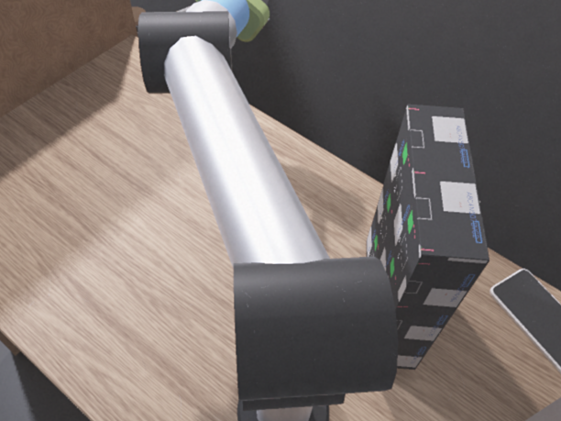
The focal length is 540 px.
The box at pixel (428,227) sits forty-nine centimetres from the camera.
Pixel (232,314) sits seventy-four centimetres from the camera.
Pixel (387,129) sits one hundred twenty-four centimetres from the camera.
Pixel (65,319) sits seventy-three centimetres from the camera.
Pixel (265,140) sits forty-four centimetres from the camera.
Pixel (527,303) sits seventy-six centimetres from the camera.
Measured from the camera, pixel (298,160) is ninety-one centimetres away.
